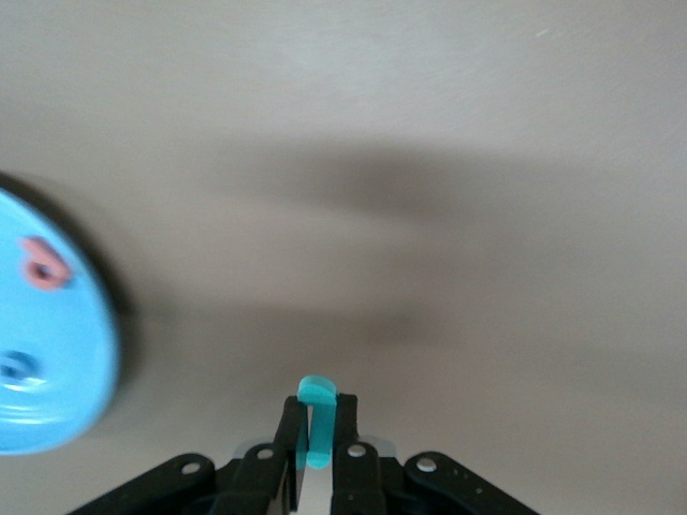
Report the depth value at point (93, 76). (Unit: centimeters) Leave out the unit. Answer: 22.4
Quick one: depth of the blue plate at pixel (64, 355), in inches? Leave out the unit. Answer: 11.0
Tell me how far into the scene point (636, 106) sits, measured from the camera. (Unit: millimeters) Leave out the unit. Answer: 208
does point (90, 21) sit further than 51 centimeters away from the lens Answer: No
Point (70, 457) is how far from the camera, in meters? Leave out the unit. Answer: 0.318
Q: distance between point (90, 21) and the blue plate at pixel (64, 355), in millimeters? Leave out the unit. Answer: 207
